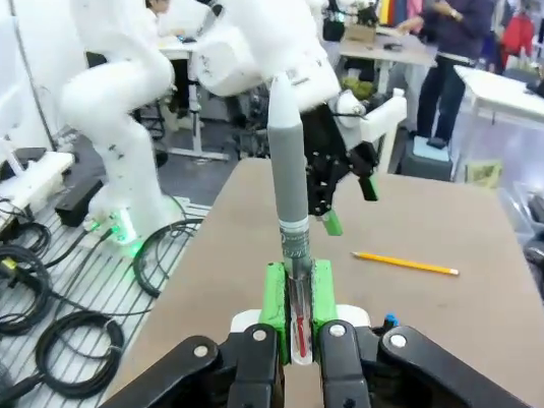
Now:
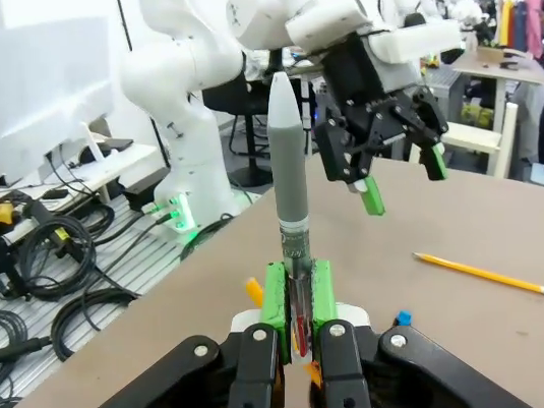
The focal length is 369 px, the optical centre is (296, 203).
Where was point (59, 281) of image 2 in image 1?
[22, 313]
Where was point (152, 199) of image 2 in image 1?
[85, 214]
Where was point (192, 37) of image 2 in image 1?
[130, 59]
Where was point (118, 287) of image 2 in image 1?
[84, 309]
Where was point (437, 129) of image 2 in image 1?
[372, 163]
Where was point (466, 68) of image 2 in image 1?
[351, 51]
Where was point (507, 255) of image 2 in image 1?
[421, 247]
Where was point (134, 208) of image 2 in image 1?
[67, 223]
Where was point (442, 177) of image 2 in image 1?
[376, 199]
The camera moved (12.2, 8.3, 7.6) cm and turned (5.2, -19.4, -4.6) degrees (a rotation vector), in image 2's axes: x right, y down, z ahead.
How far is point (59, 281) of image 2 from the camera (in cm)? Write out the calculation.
In image 1: (22, 313)
Lens distortion: too large to triangulate
Depth ≈ 60.6 cm
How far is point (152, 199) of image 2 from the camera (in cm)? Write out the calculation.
In image 1: (85, 214)
Lens distortion: too large to triangulate
Depth ≈ 84.1 cm
